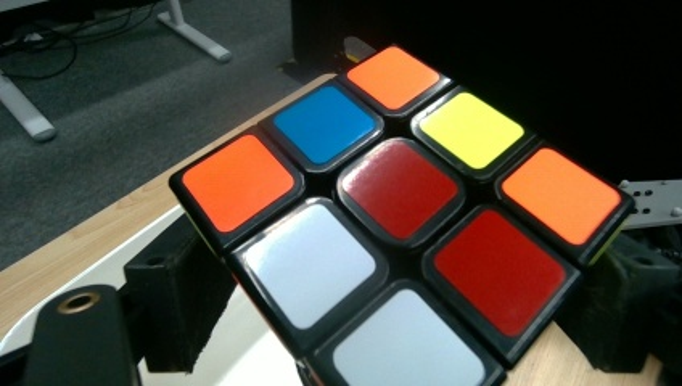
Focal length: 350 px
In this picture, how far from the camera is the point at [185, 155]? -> 47.9 in.
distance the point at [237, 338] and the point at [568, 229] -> Best guess: 11.4 in.
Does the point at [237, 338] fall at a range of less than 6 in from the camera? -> no
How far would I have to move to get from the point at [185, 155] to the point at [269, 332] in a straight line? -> I'd say 42.1 in.
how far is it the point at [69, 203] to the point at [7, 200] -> Approximately 7.0 in.
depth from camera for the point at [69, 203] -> Somewhere near 41.5 in.
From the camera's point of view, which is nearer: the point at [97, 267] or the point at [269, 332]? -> Pretty sure it's the point at [97, 267].
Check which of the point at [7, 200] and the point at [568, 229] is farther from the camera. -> Farther: the point at [7, 200]
